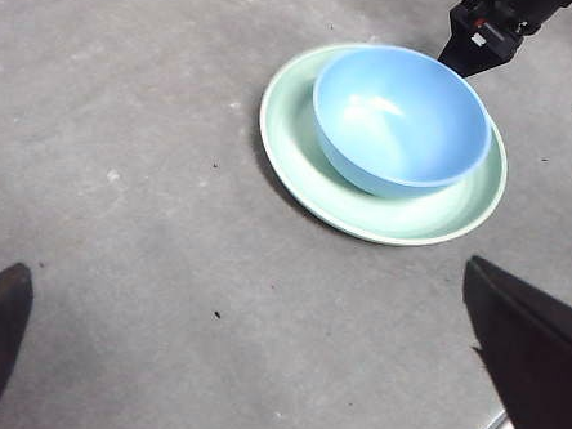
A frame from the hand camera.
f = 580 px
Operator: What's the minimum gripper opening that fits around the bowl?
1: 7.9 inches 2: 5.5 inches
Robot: 2
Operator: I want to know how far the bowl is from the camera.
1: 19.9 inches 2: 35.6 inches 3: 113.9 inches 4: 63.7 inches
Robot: 1
